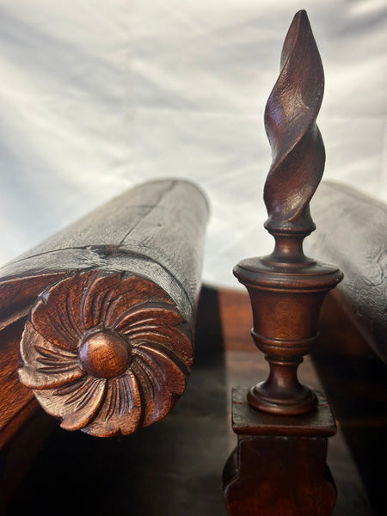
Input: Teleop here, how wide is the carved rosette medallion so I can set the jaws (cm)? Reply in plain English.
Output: Close to 8.4 cm.
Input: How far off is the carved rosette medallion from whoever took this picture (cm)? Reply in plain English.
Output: About 40.2 cm.
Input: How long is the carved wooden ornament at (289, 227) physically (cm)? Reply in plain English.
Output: About 22.5 cm, I think.
